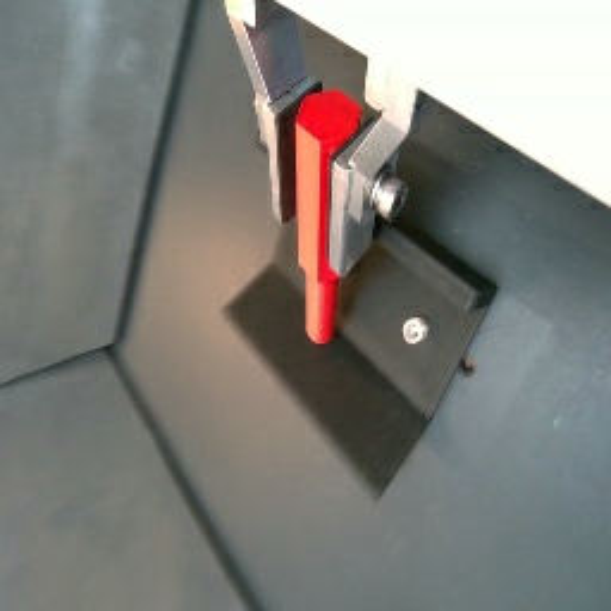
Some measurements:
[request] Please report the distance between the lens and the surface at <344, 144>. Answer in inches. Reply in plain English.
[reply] The surface at <344, 144> has a depth from the camera of 4.6 inches.
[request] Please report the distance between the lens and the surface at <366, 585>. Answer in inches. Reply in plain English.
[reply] The surface at <366, 585> has a depth from the camera of 8.5 inches.
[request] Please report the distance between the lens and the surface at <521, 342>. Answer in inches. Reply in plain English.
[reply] The surface at <521, 342> has a depth from the camera of 6.5 inches.
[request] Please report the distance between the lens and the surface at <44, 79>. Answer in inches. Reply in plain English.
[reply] The surface at <44, 79> has a depth from the camera of 11.5 inches.
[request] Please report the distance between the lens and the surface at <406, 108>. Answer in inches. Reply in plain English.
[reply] The surface at <406, 108> has a depth from the camera of 3.9 inches.
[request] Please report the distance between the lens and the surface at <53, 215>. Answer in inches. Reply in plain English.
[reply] The surface at <53, 215> has a depth from the camera of 12.8 inches.
